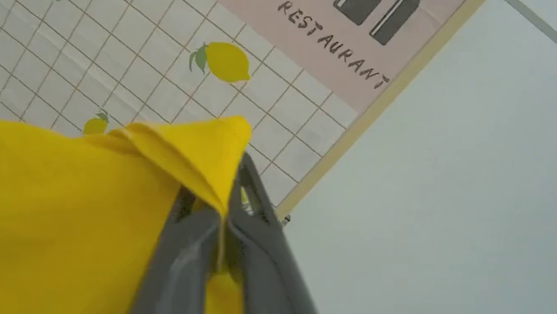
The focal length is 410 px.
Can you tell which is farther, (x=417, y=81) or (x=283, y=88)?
(x=417, y=81)

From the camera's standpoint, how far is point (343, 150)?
0.571 metres

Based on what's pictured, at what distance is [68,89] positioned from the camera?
558 mm

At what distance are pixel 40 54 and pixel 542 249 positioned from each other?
0.878 metres

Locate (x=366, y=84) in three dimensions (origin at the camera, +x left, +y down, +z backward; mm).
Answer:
(-111, -94, -549)

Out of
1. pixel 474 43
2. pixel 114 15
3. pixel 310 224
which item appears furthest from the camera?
pixel 310 224

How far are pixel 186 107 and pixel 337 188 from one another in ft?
1.097

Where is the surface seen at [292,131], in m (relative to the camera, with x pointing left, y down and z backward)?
(-0.017, -0.035, -0.568)

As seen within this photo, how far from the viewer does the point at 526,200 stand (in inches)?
30.15

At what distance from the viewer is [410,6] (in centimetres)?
52.2

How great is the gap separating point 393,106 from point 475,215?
237mm

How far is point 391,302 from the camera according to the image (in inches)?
32.76

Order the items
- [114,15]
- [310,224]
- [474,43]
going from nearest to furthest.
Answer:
[114,15] → [474,43] → [310,224]

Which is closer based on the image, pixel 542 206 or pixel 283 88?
pixel 283 88

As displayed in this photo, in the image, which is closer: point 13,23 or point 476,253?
point 13,23

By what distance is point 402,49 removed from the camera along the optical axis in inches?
21.11

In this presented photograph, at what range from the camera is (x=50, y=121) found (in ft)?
1.879

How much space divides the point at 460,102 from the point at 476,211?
7.64 inches

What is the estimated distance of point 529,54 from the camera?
2.289ft

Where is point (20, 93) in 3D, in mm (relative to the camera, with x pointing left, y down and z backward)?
(387, -94, -562)

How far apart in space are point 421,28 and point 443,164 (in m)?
0.296

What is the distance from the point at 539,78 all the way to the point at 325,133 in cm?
38.3

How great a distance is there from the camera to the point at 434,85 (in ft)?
2.344
